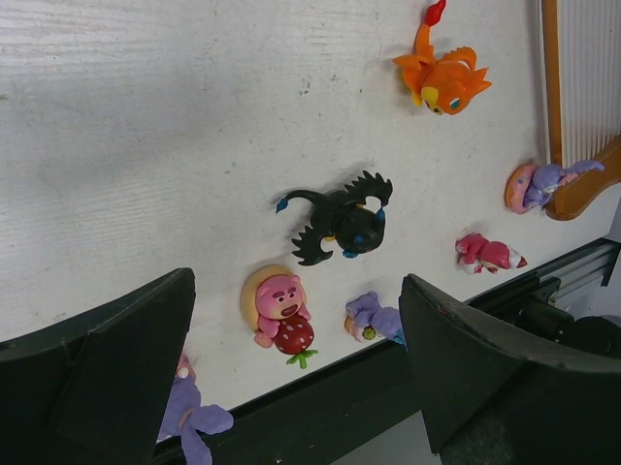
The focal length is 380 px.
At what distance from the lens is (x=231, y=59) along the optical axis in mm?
240

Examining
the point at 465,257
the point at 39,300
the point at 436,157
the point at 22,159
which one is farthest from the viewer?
the point at 465,257

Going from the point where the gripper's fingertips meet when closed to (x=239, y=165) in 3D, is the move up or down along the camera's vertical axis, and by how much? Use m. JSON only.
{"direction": "up", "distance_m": 0.067}

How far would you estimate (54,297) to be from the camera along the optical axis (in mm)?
232

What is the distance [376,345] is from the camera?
0.433 metres

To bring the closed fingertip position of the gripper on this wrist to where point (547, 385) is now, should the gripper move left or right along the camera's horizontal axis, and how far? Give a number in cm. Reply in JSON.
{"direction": "right", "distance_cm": 4.0}

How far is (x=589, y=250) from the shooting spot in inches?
26.36

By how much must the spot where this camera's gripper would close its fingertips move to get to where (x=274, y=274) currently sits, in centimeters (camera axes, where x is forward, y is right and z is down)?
(14.9, -2.2, 1.2)

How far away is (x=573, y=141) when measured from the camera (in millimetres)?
497

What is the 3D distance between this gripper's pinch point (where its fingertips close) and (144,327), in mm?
60

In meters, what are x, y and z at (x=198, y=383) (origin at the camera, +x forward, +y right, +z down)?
(0.311, -0.090, 0.120)

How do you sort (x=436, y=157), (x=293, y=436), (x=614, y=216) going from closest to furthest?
1. (x=436, y=157)
2. (x=293, y=436)
3. (x=614, y=216)

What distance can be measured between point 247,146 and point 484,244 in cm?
29.4

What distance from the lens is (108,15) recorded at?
200mm

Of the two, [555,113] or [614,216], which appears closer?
[555,113]

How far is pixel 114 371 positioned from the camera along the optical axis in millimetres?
90

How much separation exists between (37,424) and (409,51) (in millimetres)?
333

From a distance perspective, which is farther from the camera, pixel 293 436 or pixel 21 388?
pixel 293 436

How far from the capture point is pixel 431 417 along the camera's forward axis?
0.361ft

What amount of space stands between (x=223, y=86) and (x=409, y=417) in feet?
1.582

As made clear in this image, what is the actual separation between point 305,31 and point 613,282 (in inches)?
31.43

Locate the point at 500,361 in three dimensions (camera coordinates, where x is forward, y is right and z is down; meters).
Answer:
(0.070, 0.036, 0.023)

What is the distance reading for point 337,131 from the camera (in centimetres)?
30.0

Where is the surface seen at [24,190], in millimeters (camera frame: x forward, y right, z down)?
(206, -155, -25)

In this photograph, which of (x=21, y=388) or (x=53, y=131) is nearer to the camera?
(x=21, y=388)

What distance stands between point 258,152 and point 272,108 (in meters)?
0.031

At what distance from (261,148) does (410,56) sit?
0.437ft
